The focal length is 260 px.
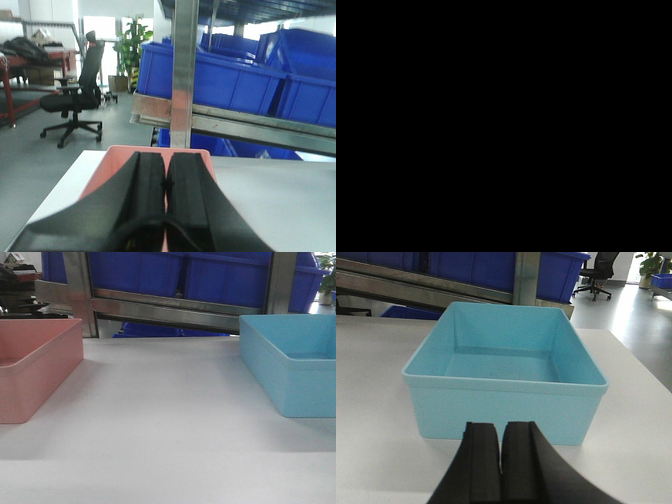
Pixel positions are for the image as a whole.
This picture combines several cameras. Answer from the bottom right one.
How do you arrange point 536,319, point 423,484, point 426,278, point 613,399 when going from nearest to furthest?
point 423,484 → point 613,399 → point 536,319 → point 426,278

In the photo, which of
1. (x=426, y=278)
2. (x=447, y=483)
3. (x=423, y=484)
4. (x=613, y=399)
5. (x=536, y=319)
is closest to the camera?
(x=447, y=483)

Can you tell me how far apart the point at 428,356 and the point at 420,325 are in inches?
14.98

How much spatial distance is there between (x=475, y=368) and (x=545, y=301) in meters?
0.34

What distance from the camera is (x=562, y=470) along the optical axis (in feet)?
0.26

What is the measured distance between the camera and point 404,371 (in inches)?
11.76

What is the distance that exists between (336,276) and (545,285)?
1.906 feet

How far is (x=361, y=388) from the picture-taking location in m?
0.45

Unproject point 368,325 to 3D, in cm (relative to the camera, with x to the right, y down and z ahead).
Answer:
(-36.2, -11.8, 70.0)

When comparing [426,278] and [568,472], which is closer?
[568,472]

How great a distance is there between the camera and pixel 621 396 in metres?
0.47

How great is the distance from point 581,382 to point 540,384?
0.352 ft

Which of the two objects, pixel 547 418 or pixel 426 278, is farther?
pixel 426 278

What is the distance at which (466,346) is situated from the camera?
1.989ft

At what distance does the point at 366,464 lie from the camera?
12.22 inches

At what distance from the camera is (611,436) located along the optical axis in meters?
0.38

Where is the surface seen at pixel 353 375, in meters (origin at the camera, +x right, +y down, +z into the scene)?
(-0.275, 0.011, 0.479)

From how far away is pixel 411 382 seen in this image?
302 mm

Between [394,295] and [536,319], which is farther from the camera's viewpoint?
[394,295]

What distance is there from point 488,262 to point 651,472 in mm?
622

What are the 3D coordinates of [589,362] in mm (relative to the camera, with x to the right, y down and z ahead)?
(119, -9, 359)

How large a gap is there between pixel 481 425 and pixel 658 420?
41.0 centimetres

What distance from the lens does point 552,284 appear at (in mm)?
737
